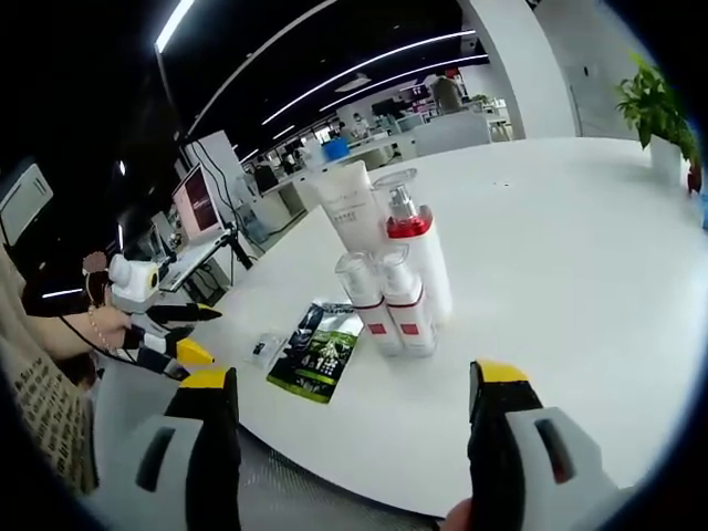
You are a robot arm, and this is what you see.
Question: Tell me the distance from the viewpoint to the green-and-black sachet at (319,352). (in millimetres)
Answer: 275 mm

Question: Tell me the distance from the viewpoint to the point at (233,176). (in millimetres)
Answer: 3484 mm

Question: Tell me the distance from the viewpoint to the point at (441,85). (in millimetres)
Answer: 2734 mm

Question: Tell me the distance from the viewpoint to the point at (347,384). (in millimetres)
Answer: 225 mm

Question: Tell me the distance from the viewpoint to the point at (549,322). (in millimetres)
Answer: 168 mm

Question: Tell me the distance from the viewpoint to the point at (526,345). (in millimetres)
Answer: 166 mm

